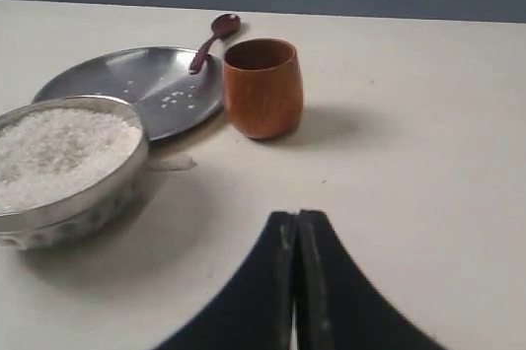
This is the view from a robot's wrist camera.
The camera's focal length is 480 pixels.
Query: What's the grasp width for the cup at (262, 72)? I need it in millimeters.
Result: Roughly 68 millimeters.
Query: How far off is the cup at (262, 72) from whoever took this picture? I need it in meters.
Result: Estimated at 0.400 meters.
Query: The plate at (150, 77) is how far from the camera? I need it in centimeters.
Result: It's roughly 55.3 centimeters from the lens.
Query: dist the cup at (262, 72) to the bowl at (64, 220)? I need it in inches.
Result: 7.1 inches
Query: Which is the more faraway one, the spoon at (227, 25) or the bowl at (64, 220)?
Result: The spoon is farther.
